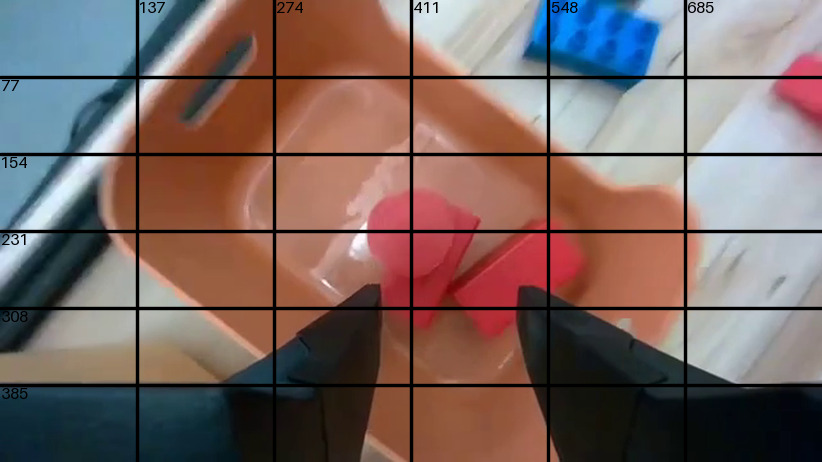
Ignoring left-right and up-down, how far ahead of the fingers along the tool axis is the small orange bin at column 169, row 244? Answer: Something like 5.7 centimetres.
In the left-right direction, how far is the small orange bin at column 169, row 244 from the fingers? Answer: Just about 10.9 centimetres to the left.
